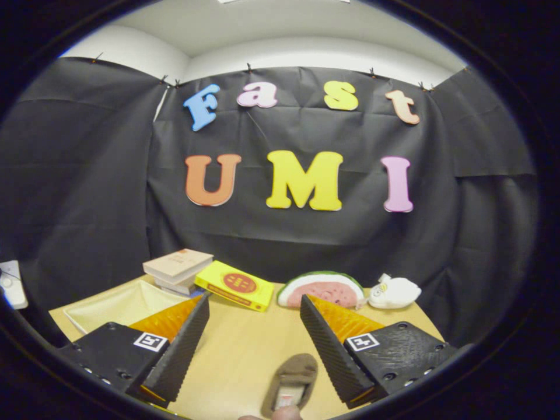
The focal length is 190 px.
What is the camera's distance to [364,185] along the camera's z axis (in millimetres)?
823

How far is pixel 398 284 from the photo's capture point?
50.5 centimetres

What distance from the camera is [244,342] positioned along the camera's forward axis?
0.36 m

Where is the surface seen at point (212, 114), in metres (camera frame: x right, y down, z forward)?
(-0.382, -0.657, 0.922)

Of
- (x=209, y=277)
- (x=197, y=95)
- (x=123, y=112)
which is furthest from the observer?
(x=197, y=95)

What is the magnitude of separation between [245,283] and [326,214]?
0.49 m

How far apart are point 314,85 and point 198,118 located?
2.376 feet

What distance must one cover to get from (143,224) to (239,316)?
35.39 inches

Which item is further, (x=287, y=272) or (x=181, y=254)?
(x=287, y=272)

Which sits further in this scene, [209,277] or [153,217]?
[153,217]

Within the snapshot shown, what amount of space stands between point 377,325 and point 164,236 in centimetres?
120.5

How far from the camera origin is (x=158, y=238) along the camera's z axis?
994 millimetres

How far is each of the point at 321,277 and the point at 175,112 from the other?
1360 millimetres

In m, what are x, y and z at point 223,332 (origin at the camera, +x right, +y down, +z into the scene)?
(-0.146, 0.389, 0.392)

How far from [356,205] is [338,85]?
796mm

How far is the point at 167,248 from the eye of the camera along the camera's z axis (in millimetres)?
1000

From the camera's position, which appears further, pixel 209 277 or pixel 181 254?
pixel 181 254

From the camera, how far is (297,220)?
87.2 cm

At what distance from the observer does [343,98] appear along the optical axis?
2.674 feet

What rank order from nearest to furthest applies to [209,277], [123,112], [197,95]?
[209,277] → [123,112] → [197,95]

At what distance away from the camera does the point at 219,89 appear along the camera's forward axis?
906 millimetres

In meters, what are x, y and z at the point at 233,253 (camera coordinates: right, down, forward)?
(-0.234, 0.255, 0.917)

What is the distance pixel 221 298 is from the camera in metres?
0.58
